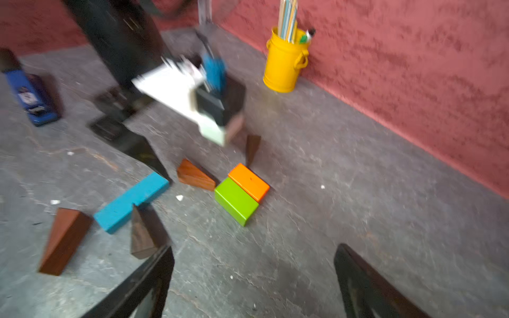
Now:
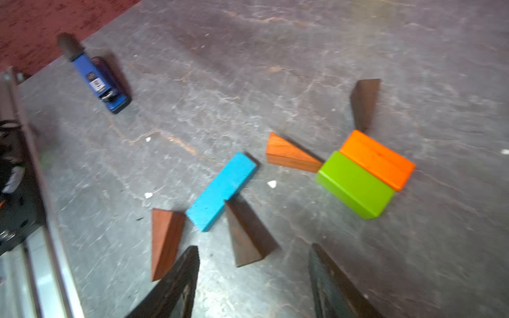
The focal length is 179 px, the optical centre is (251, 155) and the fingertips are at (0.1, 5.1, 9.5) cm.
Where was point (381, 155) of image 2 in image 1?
[251, 179]
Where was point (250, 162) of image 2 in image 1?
[163, 179]
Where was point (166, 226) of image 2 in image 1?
[69, 223]
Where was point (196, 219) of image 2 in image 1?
[102, 220]
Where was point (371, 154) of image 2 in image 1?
[246, 178]
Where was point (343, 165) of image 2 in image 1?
[229, 185]
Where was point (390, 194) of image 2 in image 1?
[255, 205]
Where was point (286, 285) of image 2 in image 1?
[173, 274]
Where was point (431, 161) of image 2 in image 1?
[285, 189]
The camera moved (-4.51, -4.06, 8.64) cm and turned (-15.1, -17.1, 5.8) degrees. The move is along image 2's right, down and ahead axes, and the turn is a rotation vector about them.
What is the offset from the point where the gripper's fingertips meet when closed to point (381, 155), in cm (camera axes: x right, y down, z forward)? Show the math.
Match in image 1: (251, 179)
Lens distortion: small
With the camera's turn undone = (251, 179) rotated by (15.1, 17.1, -5.8) degrees = (306, 128)
Shift in x = 306 − 381 = -75 px
Pixels from centre = 306 − 251 = 55 px
Depth = (focal length × move right − pixels from centre × move ahead) ÷ shift = (179 × (-4.51) − 55 × 8.64) ÷ (-75) = (-807.29 − 475.2) ÷ (-75) = -1282.49 ÷ (-75) = 17.1 cm
Right of the camera = (x − centre x) × depth ÷ focal length = (381 − 251) × 17.1 ÷ 179 = 12.4 cm
Down from the camera = (y − centre y) × depth ÷ focal length = (155 − 155) × 17.1 ÷ 179 = 0.0 cm
From the fingertips = (right, down, depth) − fingertips = (12.4, 0.0, 17.1) − (0.1, 5.1, 9.5) = (12.3, -5.1, 7.6) cm
Is that point where the fingertips would close? no
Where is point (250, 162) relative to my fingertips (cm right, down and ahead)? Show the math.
Match in image 1: (163, 179)
Lens distortion: small
With the camera's turn undone = (163, 179) rotated by (15.1, 17.1, -5.8) degrees = (223, 137)
Shift in x = 223 − 250 = -27 px
Pixels from centre = 223 − 251 = -28 px
Depth = (focal length × move right − pixels from centre × move ahead) ÷ shift = (179 × (-4.51) − (-28) × 8.64) ÷ (-27) = (-807.29 − (-241.92)) ÷ (-27) = -565.37 ÷ (-27) = 20.9 cm
Right of the camera = (x − centre x) × depth ÷ focal length = (250 − 251) × 20.9 ÷ 179 = -0.1 cm
Down from the camera = (y − centre y) × depth ÷ focal length = (162 − 155) × 20.9 ÷ 179 = 0.8 cm
From the fingertips = (right, down, depth) − fingertips = (-0.1, 0.8, 20.9) − (0.1, 5.1, 9.5) = (-0.2, -4.3, 11.4) cm
Is that point where the fingertips would close? no
